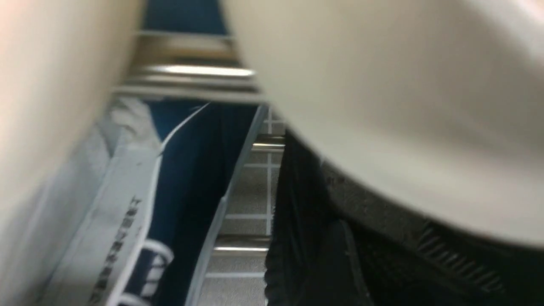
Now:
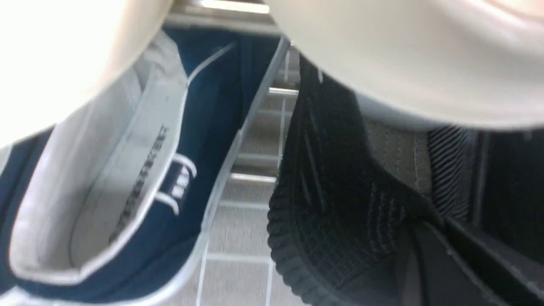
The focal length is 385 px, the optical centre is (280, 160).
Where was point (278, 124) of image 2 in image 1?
[264, 178]
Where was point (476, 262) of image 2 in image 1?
on the gripper
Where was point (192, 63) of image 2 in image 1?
[167, 126]
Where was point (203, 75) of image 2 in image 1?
[180, 136]
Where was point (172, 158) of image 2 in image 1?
[143, 245]
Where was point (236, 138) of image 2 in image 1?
[220, 206]
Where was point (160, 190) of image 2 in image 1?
[126, 289]
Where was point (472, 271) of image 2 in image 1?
on the gripper
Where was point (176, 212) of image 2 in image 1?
out of view
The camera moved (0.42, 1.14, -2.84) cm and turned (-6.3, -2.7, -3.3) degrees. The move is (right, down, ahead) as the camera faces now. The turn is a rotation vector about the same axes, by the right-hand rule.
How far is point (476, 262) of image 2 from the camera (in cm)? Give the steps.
Match in image 1: it moves with the camera, so can't triangulate
Depth ≈ 8.8 cm
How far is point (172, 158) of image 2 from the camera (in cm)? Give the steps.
Match in image 1: (143, 245)
Lens distortion: small
Corrected for the turn = (143, 245) rotated by (6.3, 2.7, 3.3) degrees = (162, 193)
Shift in y = 193 − 158 = 35 px
Pixels from centre = 193 − 160 = 33 px
Depth = (focal length × move down − pixels from centre × move ahead) / shift = (385 × 1.14 − 33 × (-2.84)) / 35 = (438.9 − (-93.72)) / 35 = 532.62 / 35 = 15.2 cm
